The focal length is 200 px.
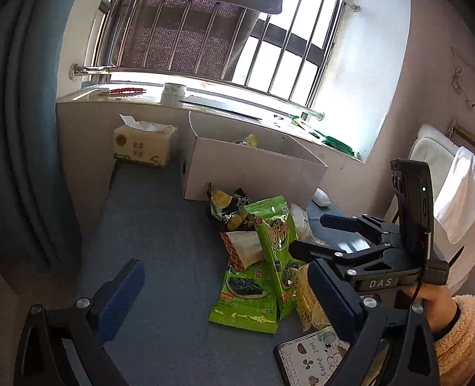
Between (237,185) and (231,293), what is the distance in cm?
20.2

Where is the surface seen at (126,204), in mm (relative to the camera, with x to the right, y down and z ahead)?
(-182, 17, 291)

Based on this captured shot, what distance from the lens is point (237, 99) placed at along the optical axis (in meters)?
1.018

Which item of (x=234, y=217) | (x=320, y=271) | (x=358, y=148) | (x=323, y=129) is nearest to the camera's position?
(x=320, y=271)

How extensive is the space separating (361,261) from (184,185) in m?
0.300

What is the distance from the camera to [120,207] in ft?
0.920

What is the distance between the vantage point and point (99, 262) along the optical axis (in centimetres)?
18.8

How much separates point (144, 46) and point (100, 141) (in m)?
0.572

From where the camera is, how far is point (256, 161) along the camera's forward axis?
13.51 inches

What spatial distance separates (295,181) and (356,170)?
549 mm

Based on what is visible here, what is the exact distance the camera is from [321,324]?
19.2 cm

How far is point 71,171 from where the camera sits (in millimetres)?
462

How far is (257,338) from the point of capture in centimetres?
17.5

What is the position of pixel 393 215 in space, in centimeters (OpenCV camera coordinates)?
(74.2, 9.5, 71.8)

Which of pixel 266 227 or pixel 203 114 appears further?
pixel 203 114

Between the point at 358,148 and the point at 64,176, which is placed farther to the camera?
the point at 358,148

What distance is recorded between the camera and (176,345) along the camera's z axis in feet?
0.475

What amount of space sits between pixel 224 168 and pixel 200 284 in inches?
7.57

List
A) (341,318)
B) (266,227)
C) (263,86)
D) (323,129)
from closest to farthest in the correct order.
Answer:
1. (341,318)
2. (266,227)
3. (263,86)
4. (323,129)

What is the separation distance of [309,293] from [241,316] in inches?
3.47

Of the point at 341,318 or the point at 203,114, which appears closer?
the point at 341,318

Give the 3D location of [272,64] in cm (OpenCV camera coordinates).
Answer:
(18.3, -65.0, 84.4)

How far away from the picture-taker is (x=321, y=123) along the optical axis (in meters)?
1.037
